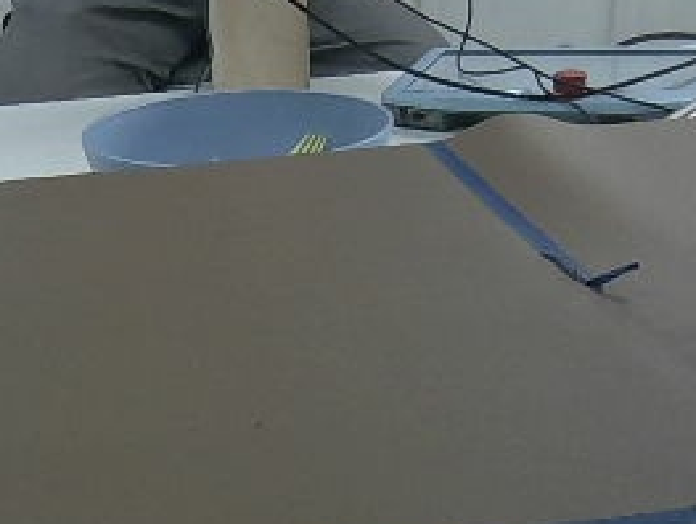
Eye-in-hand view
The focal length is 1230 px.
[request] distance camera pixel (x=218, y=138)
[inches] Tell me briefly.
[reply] Pixel (x=218, y=138) sits 32.0 inches from the camera.
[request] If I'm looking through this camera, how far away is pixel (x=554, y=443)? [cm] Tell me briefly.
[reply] From where the picture was taken, pixel (x=554, y=443) is about 34.7 centimetres away.
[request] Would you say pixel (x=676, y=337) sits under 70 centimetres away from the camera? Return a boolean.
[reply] true
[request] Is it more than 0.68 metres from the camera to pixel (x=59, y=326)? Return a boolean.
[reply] false
